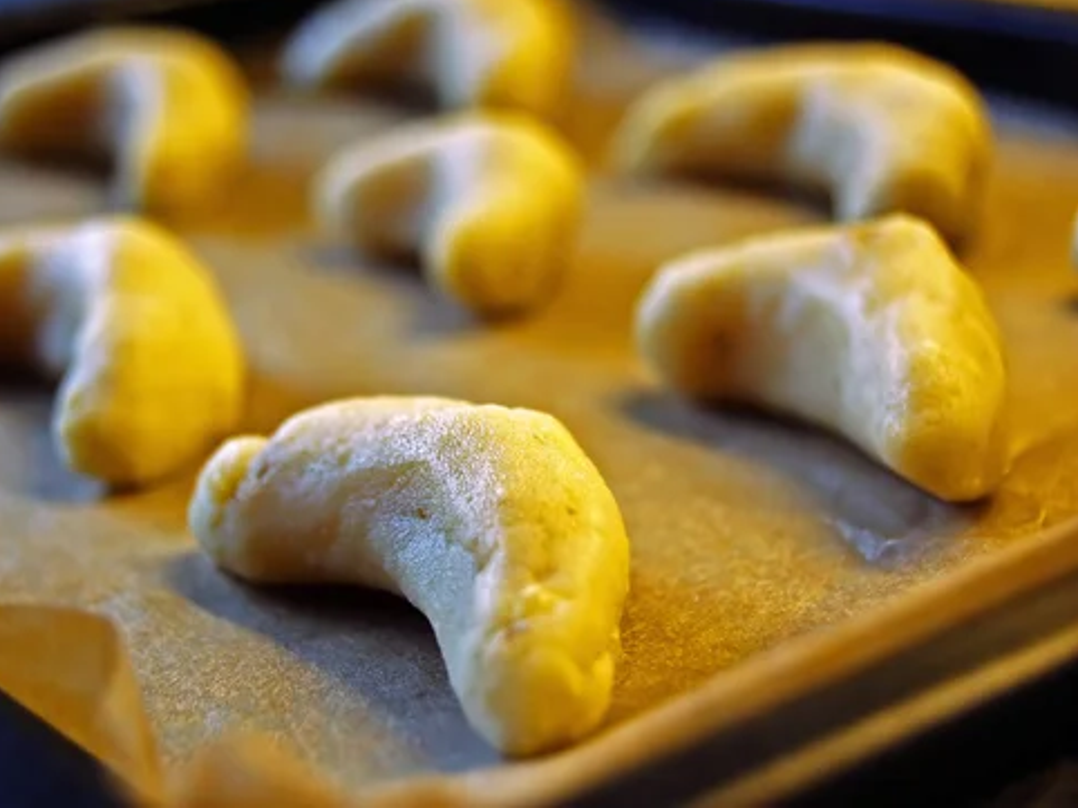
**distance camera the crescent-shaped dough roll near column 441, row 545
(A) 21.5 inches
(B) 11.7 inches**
(B) 11.7 inches

